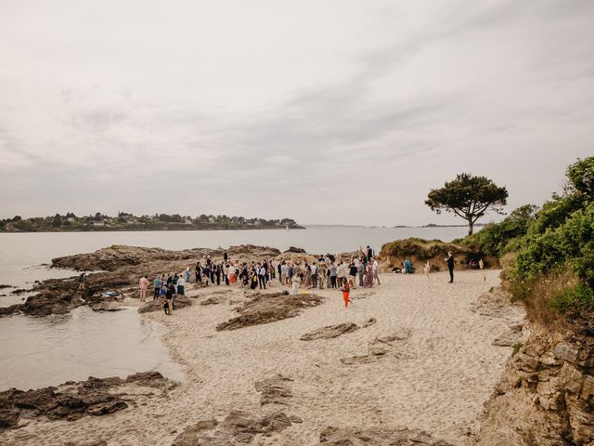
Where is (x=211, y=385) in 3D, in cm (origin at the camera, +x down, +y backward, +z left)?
(532, -1260, 282)

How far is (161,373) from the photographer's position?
14250 millimetres

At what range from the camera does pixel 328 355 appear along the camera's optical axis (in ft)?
46.5

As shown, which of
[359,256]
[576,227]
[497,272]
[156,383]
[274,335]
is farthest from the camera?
[359,256]

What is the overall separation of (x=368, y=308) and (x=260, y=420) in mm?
11751

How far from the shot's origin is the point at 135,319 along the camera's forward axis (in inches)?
953

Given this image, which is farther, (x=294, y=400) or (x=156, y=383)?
(x=156, y=383)

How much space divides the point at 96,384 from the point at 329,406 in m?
8.19

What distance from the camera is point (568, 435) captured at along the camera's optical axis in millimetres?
6125

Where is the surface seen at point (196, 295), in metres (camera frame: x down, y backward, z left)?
(5.48, -28.84, 7.57)

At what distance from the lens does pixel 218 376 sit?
1334 cm

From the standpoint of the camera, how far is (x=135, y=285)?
128 feet

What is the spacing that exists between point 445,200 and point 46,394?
1697 inches

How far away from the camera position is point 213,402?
1104 cm

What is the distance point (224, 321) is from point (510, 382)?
52.3ft

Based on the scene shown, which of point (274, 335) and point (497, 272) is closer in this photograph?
point (274, 335)

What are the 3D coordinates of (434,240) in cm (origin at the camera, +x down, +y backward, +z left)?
(165, -3694, -1328)

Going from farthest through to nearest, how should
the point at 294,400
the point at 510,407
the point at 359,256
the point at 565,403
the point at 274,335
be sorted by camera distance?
the point at 359,256, the point at 274,335, the point at 294,400, the point at 510,407, the point at 565,403

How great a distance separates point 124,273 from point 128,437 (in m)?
38.4

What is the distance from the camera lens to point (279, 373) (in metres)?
12.7

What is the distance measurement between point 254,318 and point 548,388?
15.6 metres

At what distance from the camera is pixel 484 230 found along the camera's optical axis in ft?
111

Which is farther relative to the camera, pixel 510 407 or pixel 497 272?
pixel 497 272
